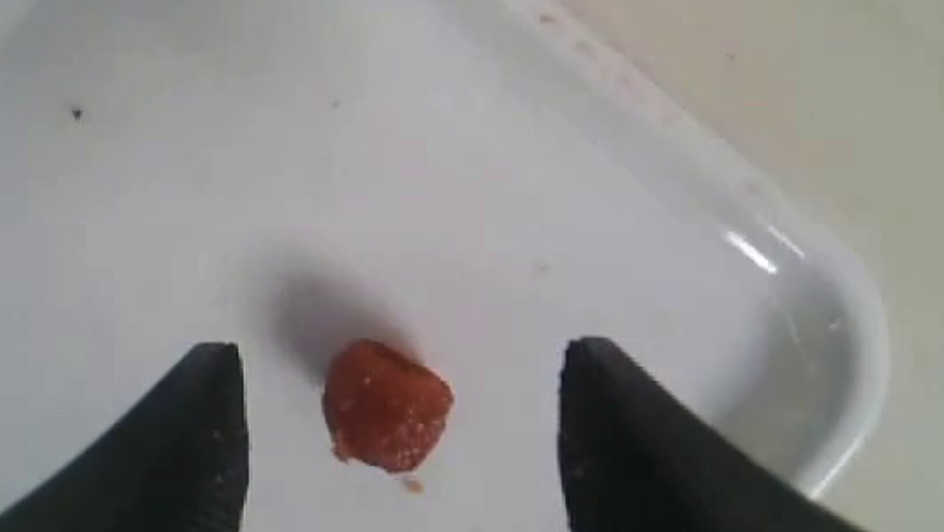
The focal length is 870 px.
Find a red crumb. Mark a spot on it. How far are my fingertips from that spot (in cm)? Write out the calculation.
Where the fingertips would meet: pixel (406, 407), depth ~ 12.0 cm
Red crumb: pixel (388, 404), depth ~ 16.0 cm
Forward = object depth - fingertip depth = 16.0 - 12.0 = 4.0 cm
Right of the fingertips ~ -0.3 cm
Down from the fingertips ~ 1.1 cm
Distance = sqrt(forward**2 + right**2 + down**2) = sqrt(4.0**2 + (-0.3)**2 + 1.1**2) = 4.2 cm
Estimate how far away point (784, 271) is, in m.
0.171
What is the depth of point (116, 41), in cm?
18.0
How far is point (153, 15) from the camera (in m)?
0.179
